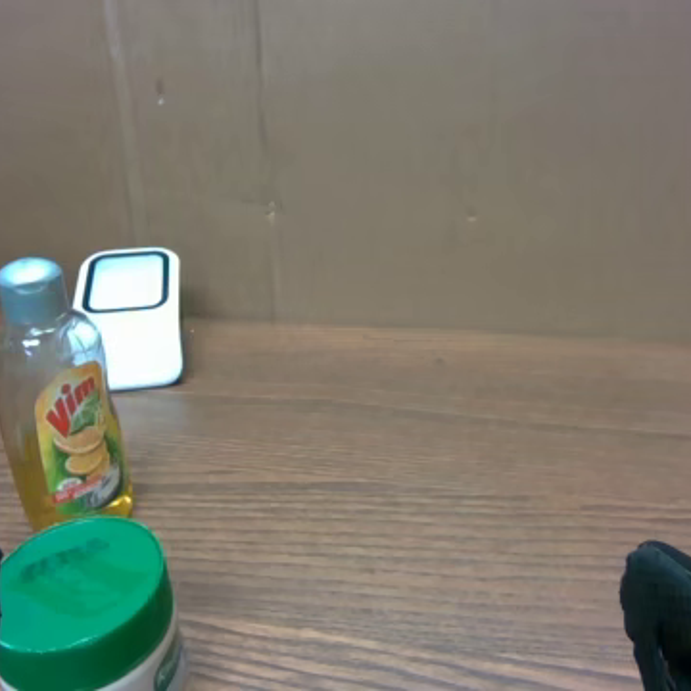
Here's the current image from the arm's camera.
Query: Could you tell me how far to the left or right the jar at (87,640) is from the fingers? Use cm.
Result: 8 to the left
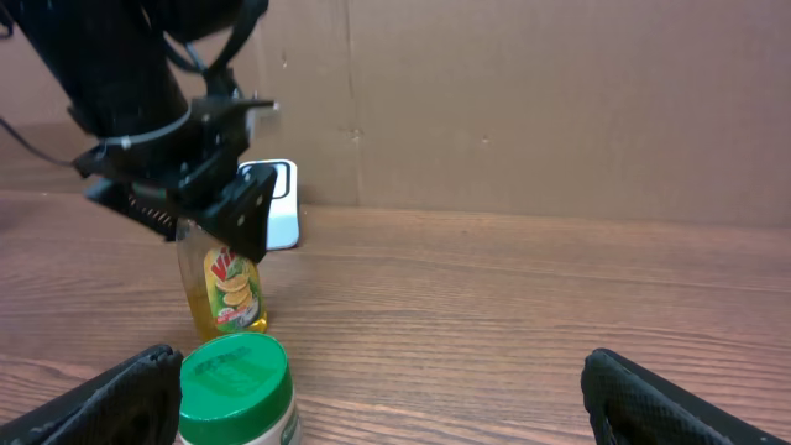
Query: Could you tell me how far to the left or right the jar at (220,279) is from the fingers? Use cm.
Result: 14 to the left
